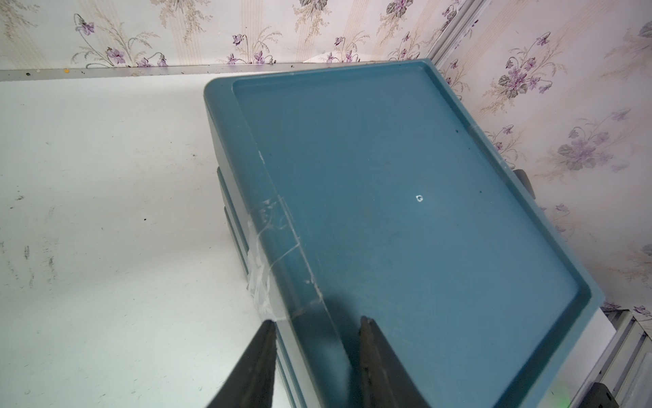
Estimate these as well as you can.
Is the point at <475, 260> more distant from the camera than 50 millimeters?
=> Yes
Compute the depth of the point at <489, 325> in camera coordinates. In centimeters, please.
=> Approx. 12.0 centimeters
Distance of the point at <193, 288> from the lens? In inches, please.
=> Approx. 10.9 inches
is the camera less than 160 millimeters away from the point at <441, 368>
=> Yes
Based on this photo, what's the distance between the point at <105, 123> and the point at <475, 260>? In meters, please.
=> Approx. 0.463 meters
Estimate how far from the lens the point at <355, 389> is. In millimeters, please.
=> Approx. 84 millimeters
